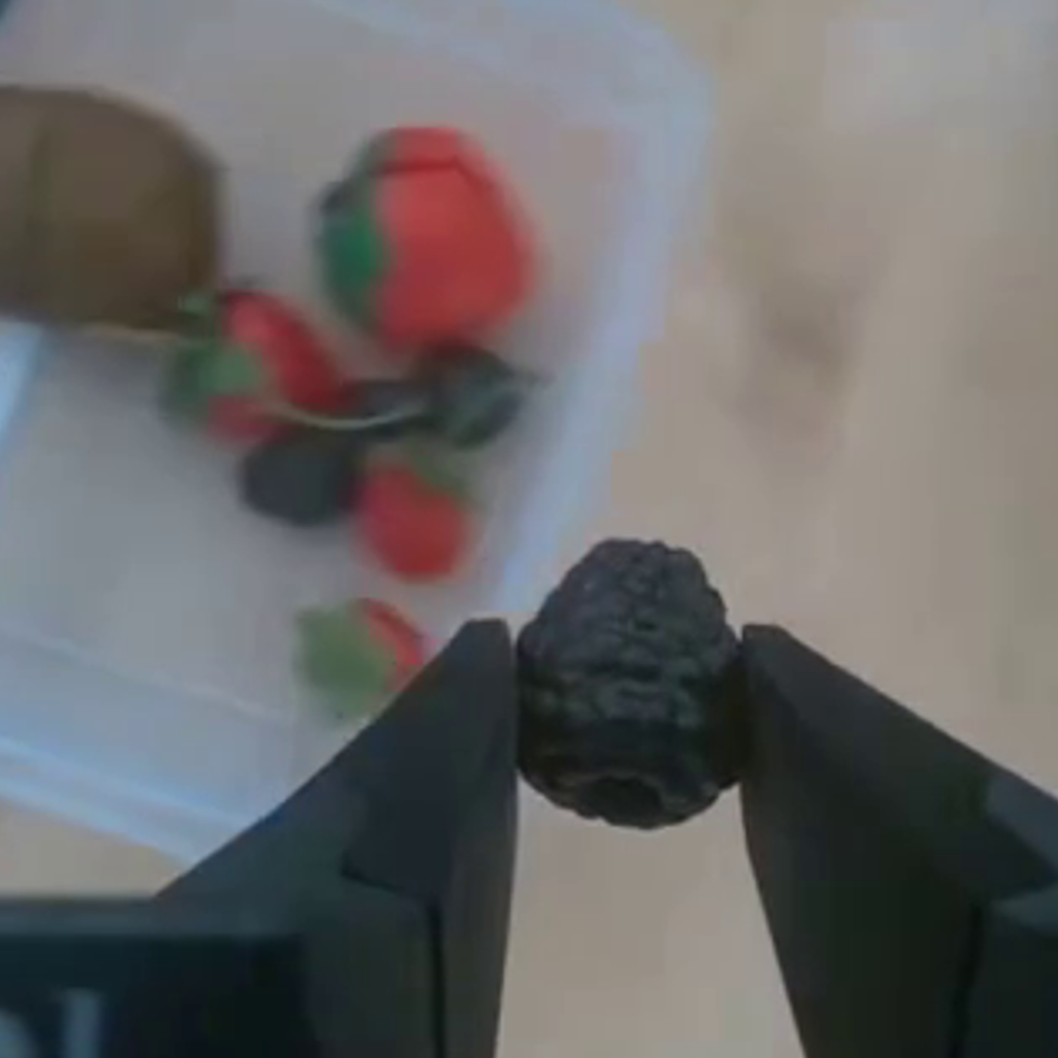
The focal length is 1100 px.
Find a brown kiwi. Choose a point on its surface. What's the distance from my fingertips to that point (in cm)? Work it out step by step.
Where the fingertips would meet: at (604, 701), depth ≈ 10.9 cm
Brown kiwi: at (58, 193), depth ≈ 21.1 cm
Ahead = object depth - fingertip depth = 21.1 - 10.9 = 10.2 cm
Right of the fingertips ≈ -9.6 cm
Down from the fingertips ≈ -8.1 cm
Total distance = √(ahead² + right² + down²) = √(10.2² + (-9.6)² + (-8.1)²) = 16.2 cm
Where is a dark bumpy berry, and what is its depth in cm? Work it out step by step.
Pixel: (626, 639)
Opposite edges: (631, 542), (631, 824)
Size in pixels = 824 - 542 = 282 px
Physical size ≈ 2.7 cm
Distance from the camera = focal length · physical size / size in pixels = 1100 · 2.7 / 282 = 10.5 cm
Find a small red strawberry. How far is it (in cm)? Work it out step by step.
Pixel: (364, 649)
Opposite edges: (314, 690), (394, 609)
Size in pixels = √((394 - 314)² + (690 - 609)²) = 114 px
Physical size ≈ 2.5 cm
Distance from the camera = focal length · physical size / size in pixels = 1100 · 2.5 / 114 = 24.1 cm
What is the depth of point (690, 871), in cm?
23.6
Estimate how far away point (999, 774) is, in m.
0.074
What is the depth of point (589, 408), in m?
0.261
